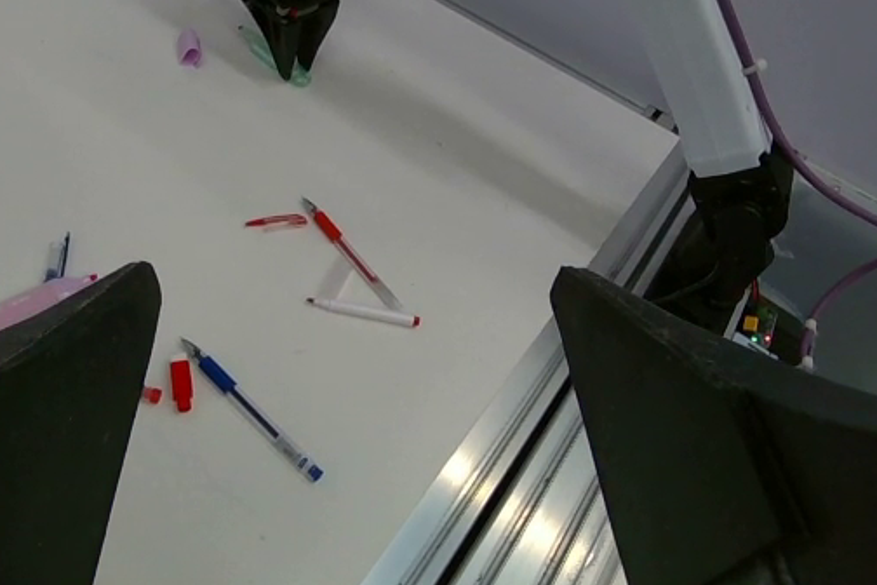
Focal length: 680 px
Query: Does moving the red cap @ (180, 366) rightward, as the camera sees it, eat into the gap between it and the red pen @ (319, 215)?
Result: yes
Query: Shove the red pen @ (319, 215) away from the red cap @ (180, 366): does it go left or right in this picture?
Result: right
